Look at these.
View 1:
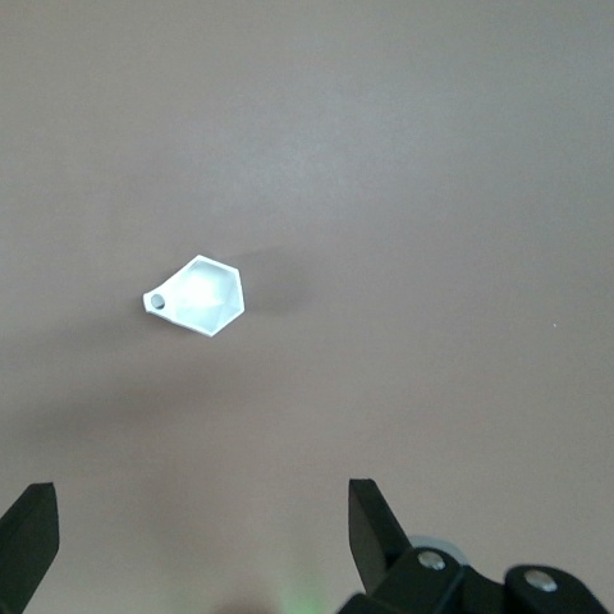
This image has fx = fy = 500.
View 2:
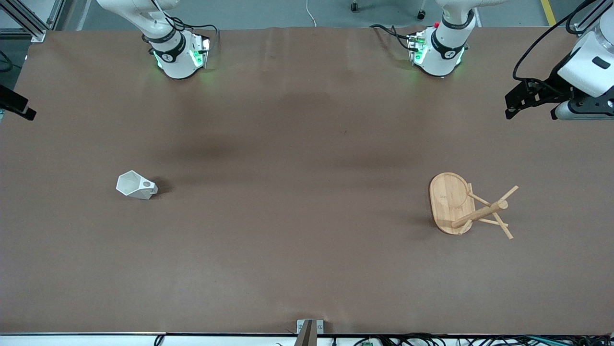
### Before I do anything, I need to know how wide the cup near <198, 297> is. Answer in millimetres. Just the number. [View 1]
108

